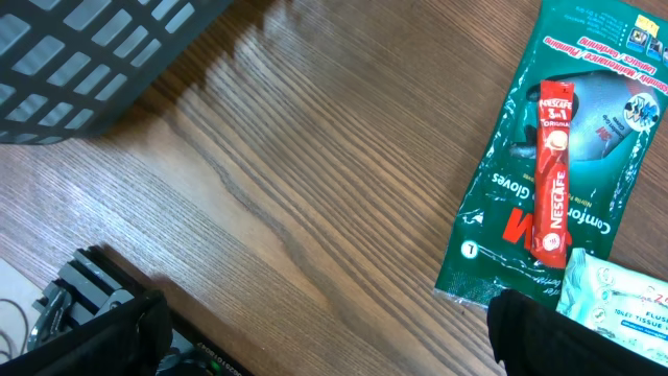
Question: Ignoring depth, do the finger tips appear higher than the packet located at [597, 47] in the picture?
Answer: No.

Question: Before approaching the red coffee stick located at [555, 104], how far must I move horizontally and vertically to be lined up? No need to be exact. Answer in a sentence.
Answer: Jog 19 cm right and 1 cm up.

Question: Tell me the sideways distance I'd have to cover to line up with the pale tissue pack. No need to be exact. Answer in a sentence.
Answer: It comes to 22 cm right.

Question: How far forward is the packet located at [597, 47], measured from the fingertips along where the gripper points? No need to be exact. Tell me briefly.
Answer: About 24 cm.

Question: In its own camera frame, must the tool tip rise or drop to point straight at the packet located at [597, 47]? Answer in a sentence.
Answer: It's up.

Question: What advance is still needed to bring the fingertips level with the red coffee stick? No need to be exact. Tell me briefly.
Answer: Around 21 cm forward.

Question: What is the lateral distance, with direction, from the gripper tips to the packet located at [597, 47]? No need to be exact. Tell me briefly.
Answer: 22 cm right or so.

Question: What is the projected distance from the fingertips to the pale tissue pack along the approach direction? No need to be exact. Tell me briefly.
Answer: Around 13 cm to go.

